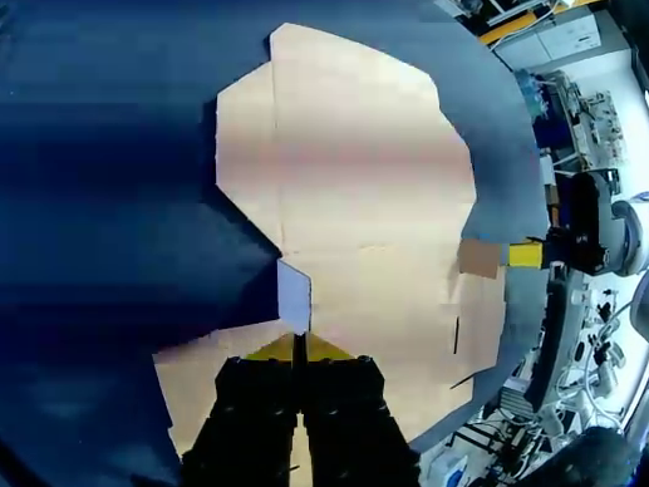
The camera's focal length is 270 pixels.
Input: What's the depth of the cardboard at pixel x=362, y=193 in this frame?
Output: I'd say 18 cm.
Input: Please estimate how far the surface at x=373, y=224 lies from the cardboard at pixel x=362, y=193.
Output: 2 cm
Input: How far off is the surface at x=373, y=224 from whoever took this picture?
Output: 19 cm or so.
